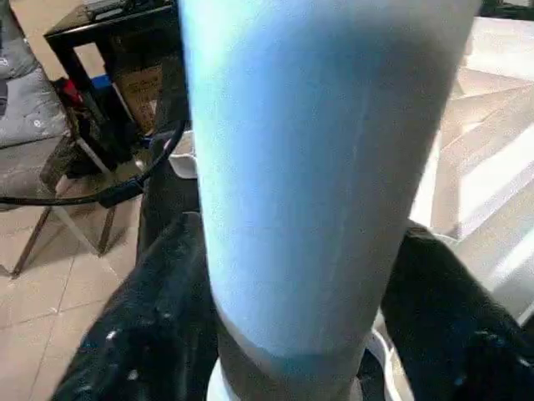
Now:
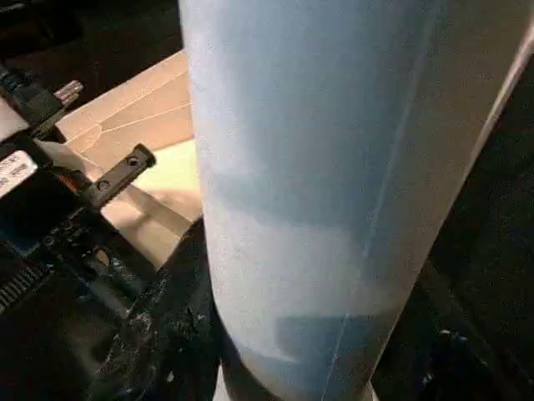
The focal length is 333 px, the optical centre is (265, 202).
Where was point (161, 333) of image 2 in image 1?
on the gripper
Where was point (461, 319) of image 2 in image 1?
on the gripper
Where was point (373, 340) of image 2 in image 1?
on the gripper
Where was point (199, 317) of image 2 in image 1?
on the gripper
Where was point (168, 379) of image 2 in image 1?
on the gripper
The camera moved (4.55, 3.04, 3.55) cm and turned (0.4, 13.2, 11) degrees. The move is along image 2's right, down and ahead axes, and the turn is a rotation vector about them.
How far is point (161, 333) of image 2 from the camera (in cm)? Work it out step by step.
Same point in image 1: it moves with the camera, so can't triangulate
Depth by eye ≈ 6.2 cm
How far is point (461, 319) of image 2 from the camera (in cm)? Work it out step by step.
Same point in image 1: it moves with the camera, so can't triangulate
Depth by eye ≈ 6.5 cm
